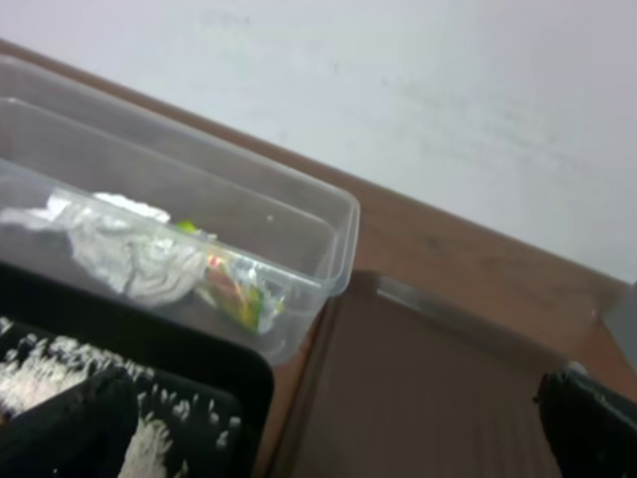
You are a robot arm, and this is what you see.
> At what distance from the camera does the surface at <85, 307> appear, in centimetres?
27.7 cm
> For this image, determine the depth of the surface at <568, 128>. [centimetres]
55.9 cm
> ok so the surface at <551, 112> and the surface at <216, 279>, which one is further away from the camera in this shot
the surface at <551, 112>
